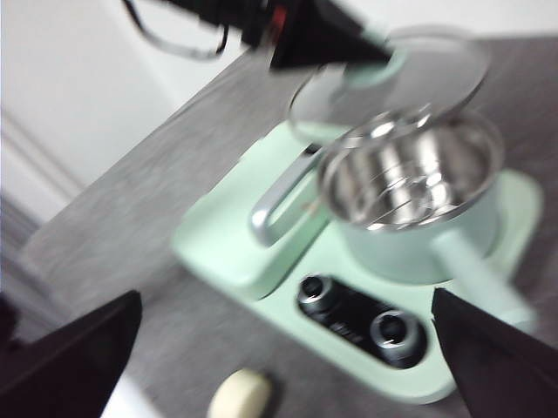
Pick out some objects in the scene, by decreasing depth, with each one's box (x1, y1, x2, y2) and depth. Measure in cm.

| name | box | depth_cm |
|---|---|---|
| cream colored object | [208, 369, 271, 418] | 37.2 |
| mint green toy stove | [172, 124, 542, 403] | 32.2 |

